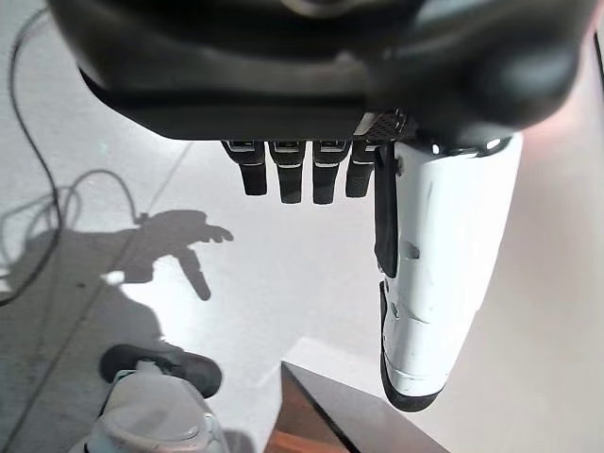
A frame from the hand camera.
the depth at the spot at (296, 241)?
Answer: 65.9 cm
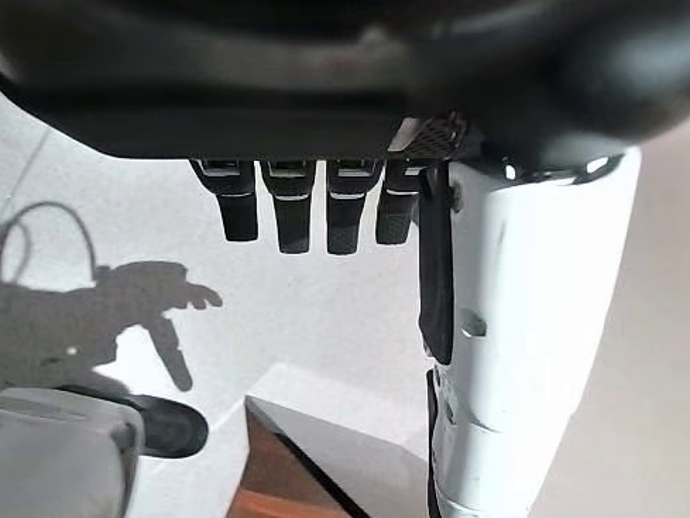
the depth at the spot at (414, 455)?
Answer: 65.8 cm
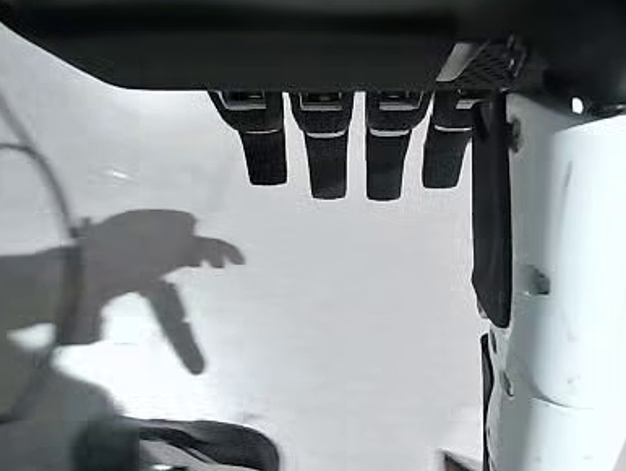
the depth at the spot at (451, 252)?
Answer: 66.1 cm
